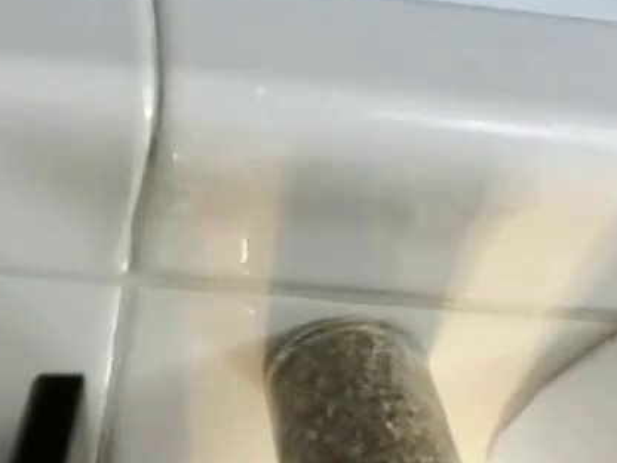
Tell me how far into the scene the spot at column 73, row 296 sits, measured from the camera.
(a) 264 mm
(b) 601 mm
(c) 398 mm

a

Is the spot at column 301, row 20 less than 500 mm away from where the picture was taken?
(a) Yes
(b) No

a

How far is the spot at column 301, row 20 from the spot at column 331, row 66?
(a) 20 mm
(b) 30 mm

a

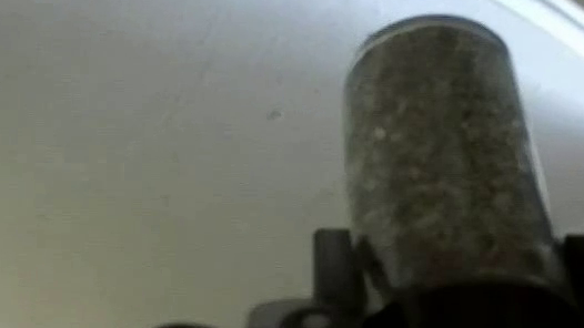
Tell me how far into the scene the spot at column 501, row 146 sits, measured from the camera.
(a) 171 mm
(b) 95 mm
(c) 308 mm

a

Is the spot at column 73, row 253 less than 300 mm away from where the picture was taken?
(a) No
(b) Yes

a

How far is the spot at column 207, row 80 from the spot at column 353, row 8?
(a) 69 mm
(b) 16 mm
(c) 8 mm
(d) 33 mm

a

